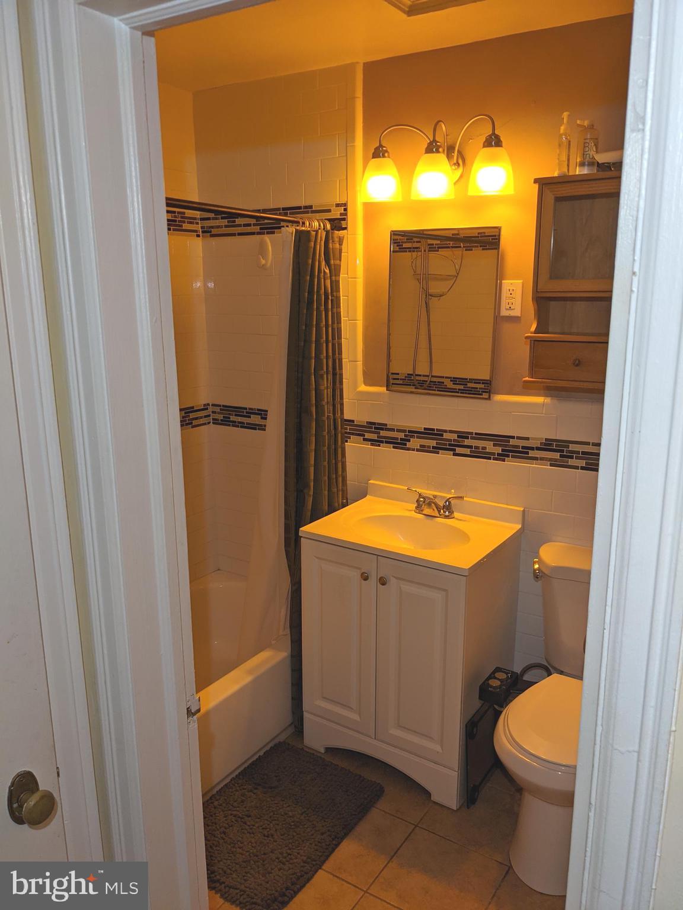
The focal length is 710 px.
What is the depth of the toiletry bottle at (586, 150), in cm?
205.0
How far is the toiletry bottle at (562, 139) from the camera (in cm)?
206.9
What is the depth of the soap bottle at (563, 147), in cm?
206.9
